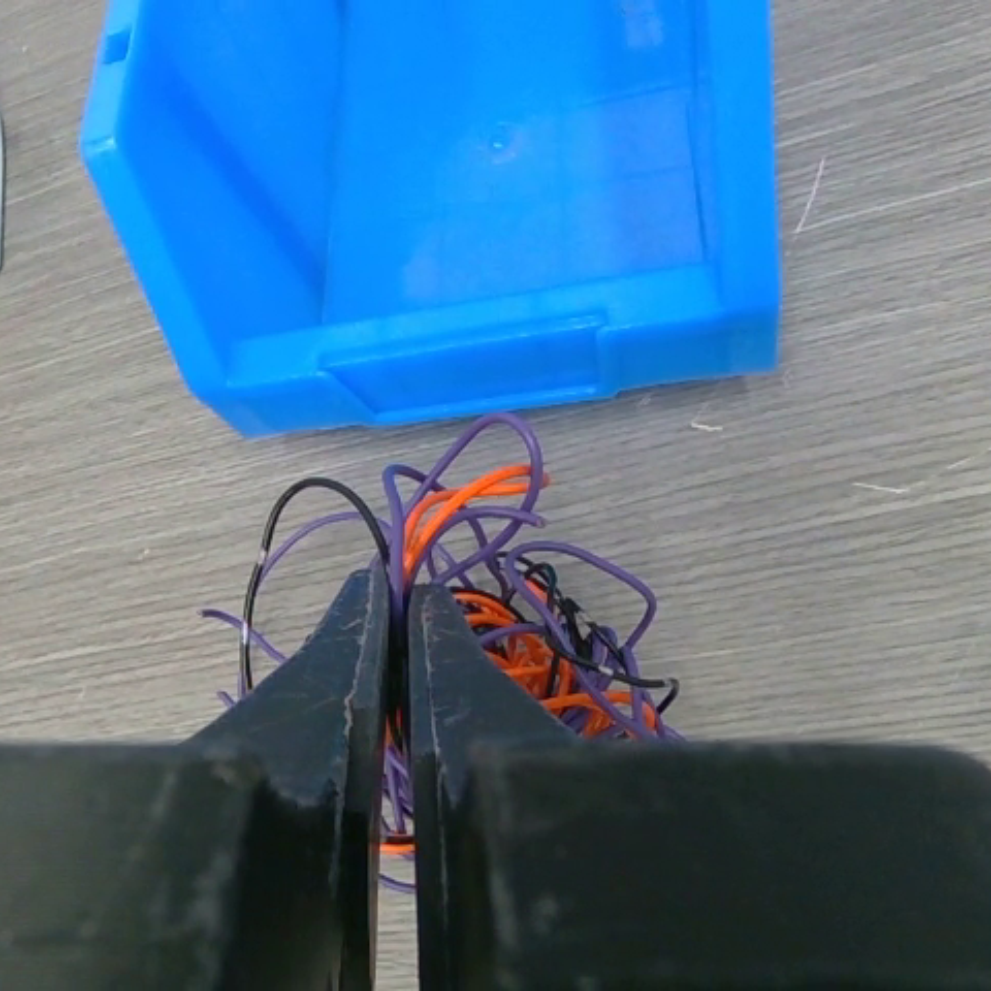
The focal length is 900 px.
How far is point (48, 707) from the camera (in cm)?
28.9
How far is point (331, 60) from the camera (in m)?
0.338
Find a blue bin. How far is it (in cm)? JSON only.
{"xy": [438, 190], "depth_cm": 30.9}
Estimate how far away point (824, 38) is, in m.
0.284
